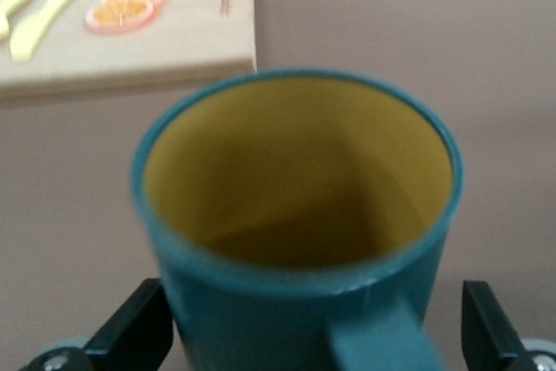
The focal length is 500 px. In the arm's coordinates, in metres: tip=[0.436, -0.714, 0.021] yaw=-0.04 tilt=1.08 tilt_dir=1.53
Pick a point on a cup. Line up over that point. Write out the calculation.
Cup: pixel (297, 192)
Going straight down, the gripper lands at: (321, 358)
Offset right in the picture ≈ -0.006 m
Offset up in the picture ≈ 0.025 m
Picture right, in the arm's axes = (cos(yaw), sin(yaw)) = (cos(-0.04), sin(-0.04)) = (0.999, -0.040)
Picture up, in the arm's axes = (-sin(yaw), cos(yaw)) = (0.040, 0.999)
Move = offset right · picture right + offset up · picture up = -0.006 · (0.999, -0.040) + 0.025 · (0.040, 0.999) = (-0.005, 0.025) m
Target = tip + move = (0.436, -0.714) + (-0.005, 0.025) = (0.431, -0.689) m
Length of the move = √((-0.005)² + 0.025²) = 0.025 m
Already lined up (within 0.02 m)? 0.025 ≥ 0.02, so no
